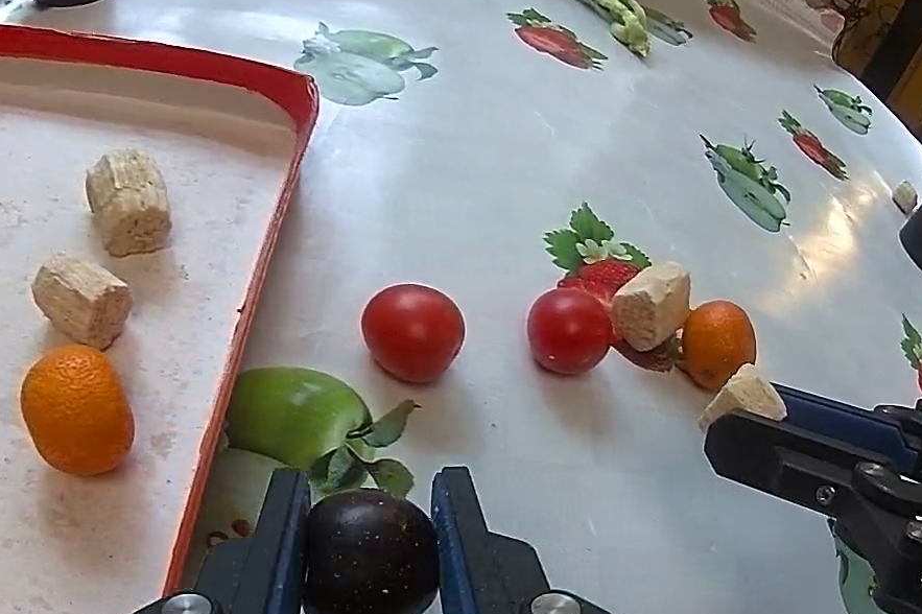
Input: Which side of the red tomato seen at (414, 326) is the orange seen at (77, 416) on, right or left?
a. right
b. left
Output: b
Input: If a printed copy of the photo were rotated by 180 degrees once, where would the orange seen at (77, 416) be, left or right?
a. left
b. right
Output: b
